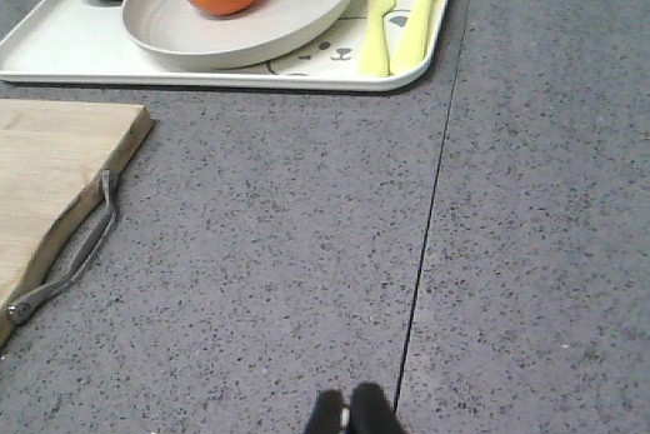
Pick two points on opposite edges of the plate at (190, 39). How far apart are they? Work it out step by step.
True span ≈ 16.9 cm
Edges: (124, 25), (330, 25)
Span in the image = 330 - 124 = 206 px
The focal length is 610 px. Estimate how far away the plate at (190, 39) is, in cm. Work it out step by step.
Distance from the camera = focal length × true span / span in the image = 610 × 16.9 / 206 = 50.0 cm
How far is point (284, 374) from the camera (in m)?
0.30
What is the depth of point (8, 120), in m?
0.45
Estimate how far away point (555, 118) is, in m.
0.39
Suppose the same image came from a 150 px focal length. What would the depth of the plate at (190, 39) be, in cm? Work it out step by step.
Distance from the camera = focal length × true span / span in the image = 150 × 16.9 / 206 = 12.3 cm
